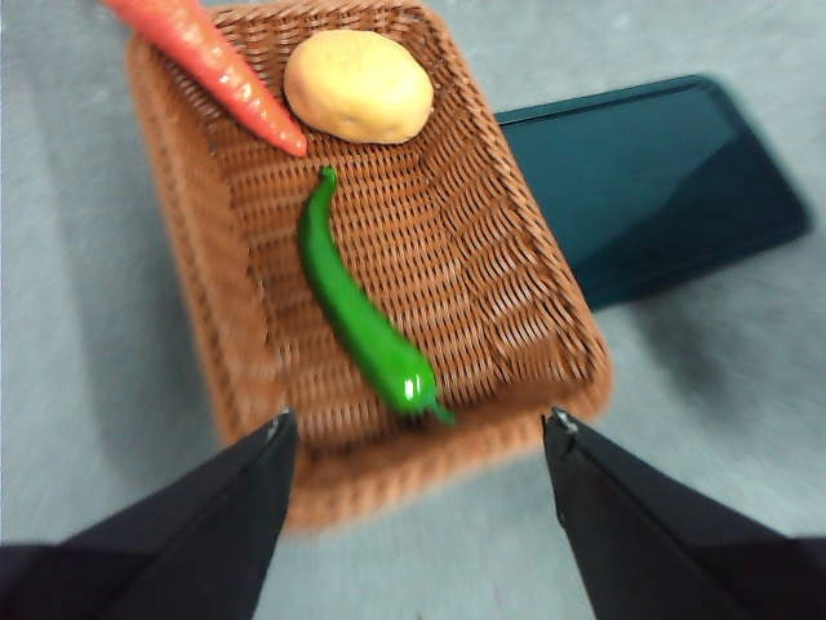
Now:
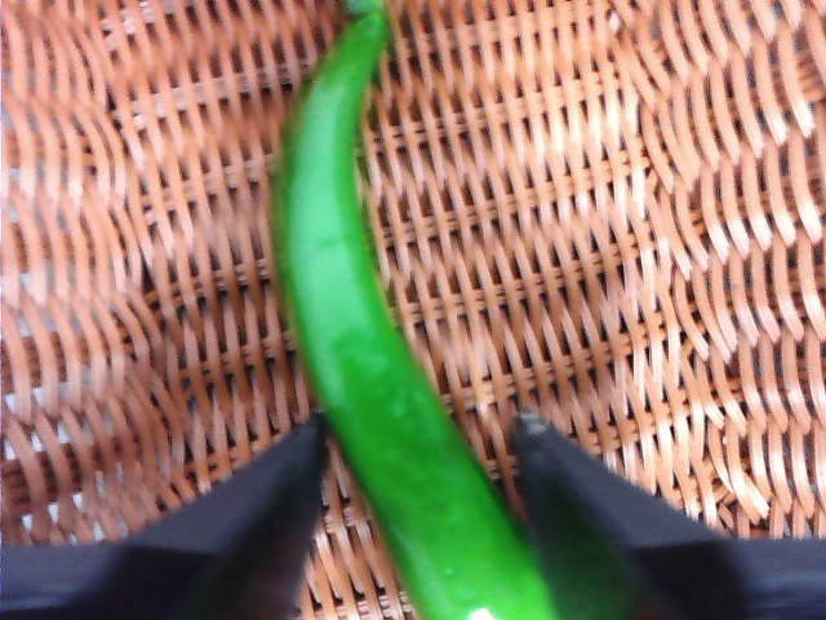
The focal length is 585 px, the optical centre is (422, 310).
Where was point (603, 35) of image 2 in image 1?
[423, 185]
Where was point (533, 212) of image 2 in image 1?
[397, 246]
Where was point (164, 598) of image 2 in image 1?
on the gripper
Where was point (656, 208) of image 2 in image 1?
[451, 244]
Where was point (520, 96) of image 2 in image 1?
[387, 204]
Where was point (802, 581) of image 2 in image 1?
on the gripper
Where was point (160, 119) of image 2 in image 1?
[237, 212]
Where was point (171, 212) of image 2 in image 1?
[242, 247]
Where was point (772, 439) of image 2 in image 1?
[503, 325]
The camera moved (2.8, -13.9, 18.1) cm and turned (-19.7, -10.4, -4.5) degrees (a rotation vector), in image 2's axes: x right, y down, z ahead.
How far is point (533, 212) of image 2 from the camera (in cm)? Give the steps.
Same point in image 1: (397, 246)
Lens distortion: small
With the camera's turn undone = (397, 246) rotated by (19.7, 10.4, 4.5) degrees = (522, 26)
Parallax in y = 26 - 212 = -186 px
Pixels from centre = 26 - 310 = -284 px
Depth = (focal length · move down - pixels from centre · move ahead) / parallax = (585 · (-13.9) - (-284) · 18.1) / (-186) = (-8131.5 - (-5140.4)) / (-186) = -2991.1 / (-186) = 16.1 cm
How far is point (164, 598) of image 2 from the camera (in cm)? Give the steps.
Same point in image 1: it moves with the camera, so can't triangulate
Depth by eye ≈ 6.9 cm
